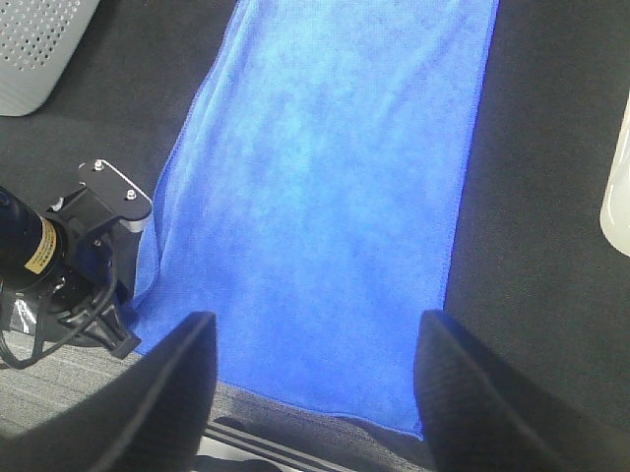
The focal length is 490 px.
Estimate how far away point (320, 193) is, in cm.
48.6
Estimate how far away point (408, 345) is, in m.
0.426
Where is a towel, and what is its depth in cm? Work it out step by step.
Location: (309, 189)
Endpoints: (167, 165), (456, 218)
Apparent size = √((456 - 167)² + (218 - 165)²) = 294 px
Real size ≈ 31.1 cm
Distance = focal length × real size / apparent size = 490 × 31.1 / 294 = 51.8 cm
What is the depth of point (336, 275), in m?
0.458
